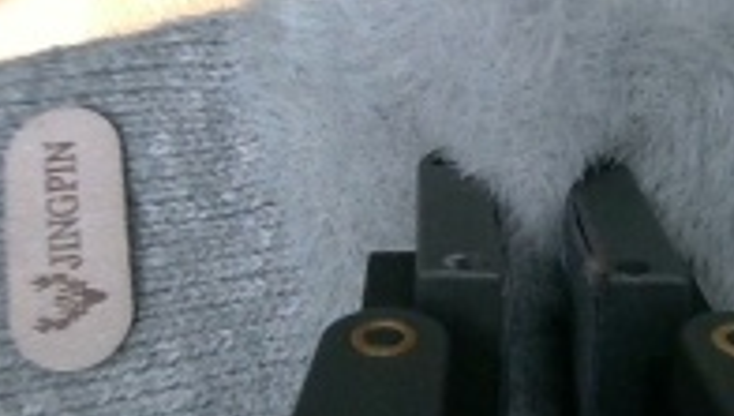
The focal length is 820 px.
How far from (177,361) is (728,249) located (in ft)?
0.207

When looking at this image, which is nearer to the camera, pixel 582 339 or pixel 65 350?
pixel 582 339

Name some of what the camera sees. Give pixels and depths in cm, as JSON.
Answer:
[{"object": "leather label", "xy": [69, 237], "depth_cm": 10.1}]

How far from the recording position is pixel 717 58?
0.087 meters

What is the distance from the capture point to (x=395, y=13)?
9.6 cm

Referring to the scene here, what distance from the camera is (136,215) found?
0.102m

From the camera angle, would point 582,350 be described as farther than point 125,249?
No

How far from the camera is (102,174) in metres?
0.103

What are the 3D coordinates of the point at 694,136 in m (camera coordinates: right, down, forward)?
(0.036, -0.008, 0.086)

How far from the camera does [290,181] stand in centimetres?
9.9

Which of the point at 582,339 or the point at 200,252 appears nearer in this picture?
the point at 582,339

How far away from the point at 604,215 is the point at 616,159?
10mm

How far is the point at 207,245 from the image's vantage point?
10.0 cm

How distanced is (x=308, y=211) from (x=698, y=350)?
0.157 feet

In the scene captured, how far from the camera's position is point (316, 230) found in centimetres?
9.7

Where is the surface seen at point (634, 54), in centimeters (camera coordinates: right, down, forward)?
(3.0, -1.7, 8.7)

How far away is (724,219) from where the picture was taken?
0.282 ft
